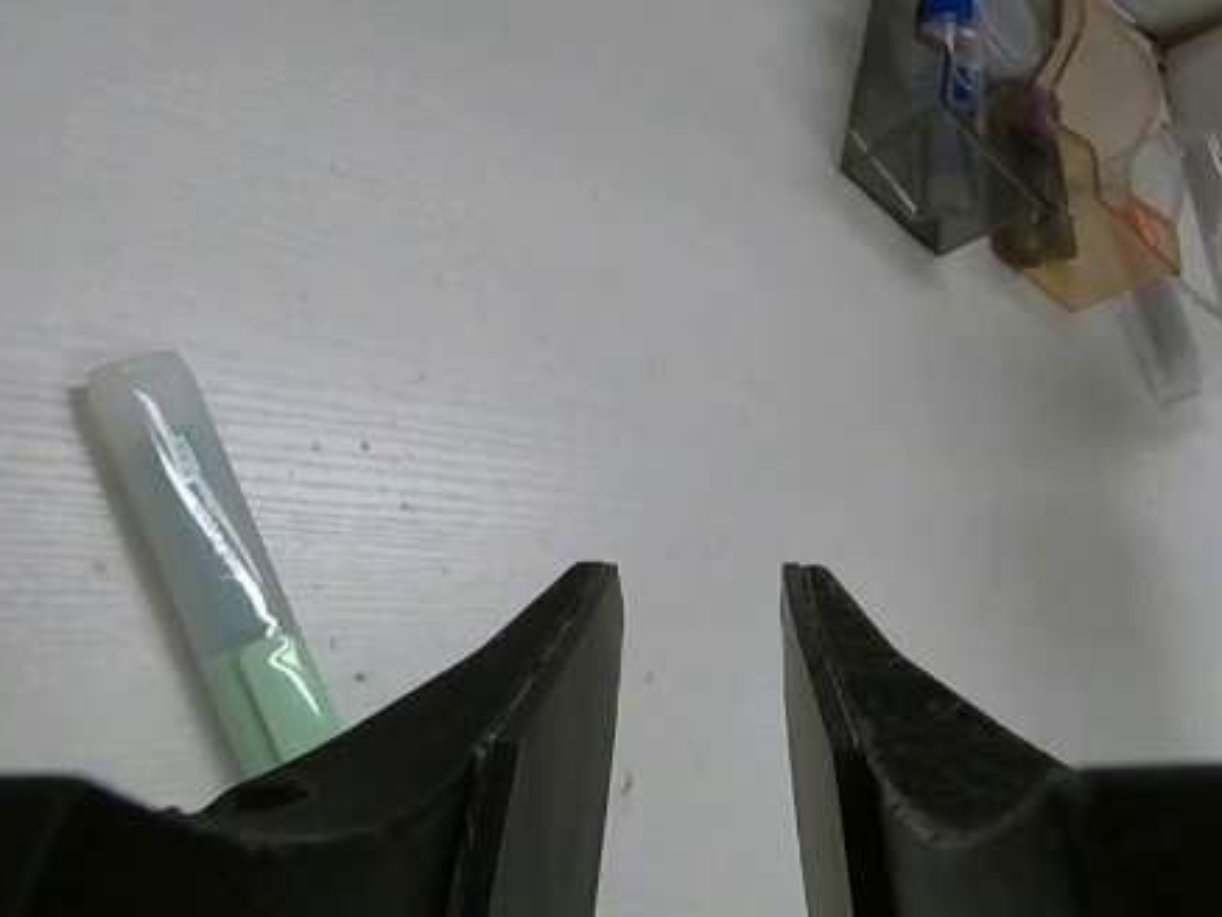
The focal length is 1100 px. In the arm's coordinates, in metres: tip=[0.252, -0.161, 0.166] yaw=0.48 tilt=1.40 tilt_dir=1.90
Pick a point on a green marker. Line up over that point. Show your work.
Green marker: at (152, 412)
Where the gripper would land: (269, 755)
Error right in the image ≈ -0.044 m
Error up in the image ≈ 0.073 m
Image right, in the arm's axes = (cos(yaw), sin(yaw)) = (cos(0.48), sin(0.48)) = (0.887, 0.462)
Image up, in the arm's axes = (-sin(yaw), cos(yaw)) = (-0.462, 0.887)
Move = error right × image right + error up × image up = -0.044 × (0.887, 0.462) + 0.073 × (-0.462, 0.887) = (-0.073, 0.044) m
Goal = tip + move = (0.252, -0.161) + (-0.073, 0.044) = (0.179, -0.117) m
Distance to move = √((-0.073)² + 0.044²) = 0.085 m
Lined up already (within 0.02 m)? 0.085 ≥ 0.02, so no
